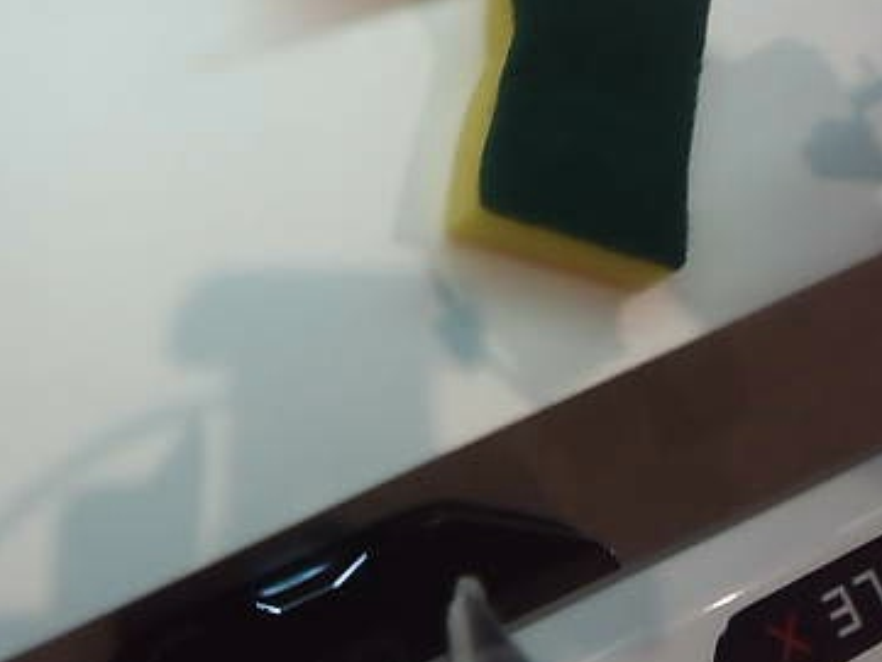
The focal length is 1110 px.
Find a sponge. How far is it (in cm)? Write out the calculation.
Position in the image: (575, 142)
Endpoints: (481, 85), (689, 128)
Size in the image = √((689 − 481)² + (128 − 85)²) = 212 px
True size ≈ 6.9 cm
Distance from the camera = focal length × true size ÷ size in the image = 1110 × 6.9 ÷ 212 = 36.1 cm
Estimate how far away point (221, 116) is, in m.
0.352
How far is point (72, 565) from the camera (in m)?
0.303
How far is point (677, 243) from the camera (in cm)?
34.2
